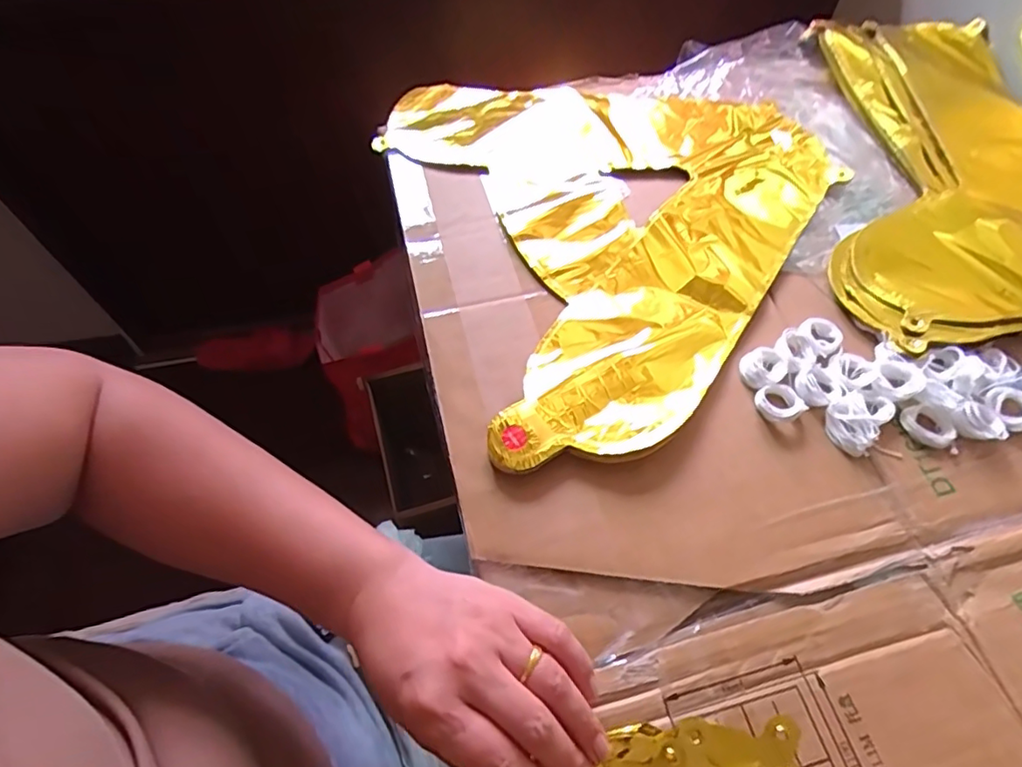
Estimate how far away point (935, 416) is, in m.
0.359
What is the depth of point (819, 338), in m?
0.395
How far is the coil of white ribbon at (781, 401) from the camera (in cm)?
36.9
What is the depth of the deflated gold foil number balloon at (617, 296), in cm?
47.1
